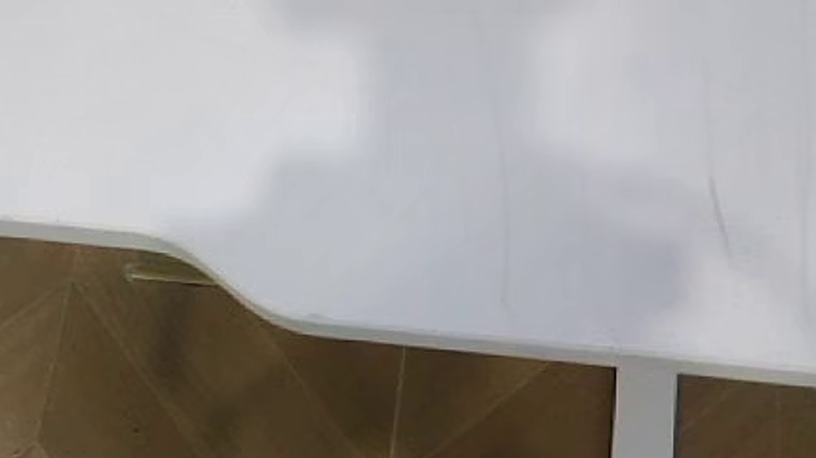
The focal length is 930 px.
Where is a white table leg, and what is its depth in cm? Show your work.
Pixel: (647, 388)
Endpoints: (613, 452), (671, 456)
Size in pixels = sqrt((671 - 613)**2 + (456 - 452)**2) = 58 px
Actual size ~ 6.2 cm
Distance = focal length * actual size / size in pixels = 930 * 6.2 / 58 = 99.4 cm
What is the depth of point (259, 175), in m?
0.322
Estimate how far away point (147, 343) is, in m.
1.157
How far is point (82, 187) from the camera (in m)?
0.326
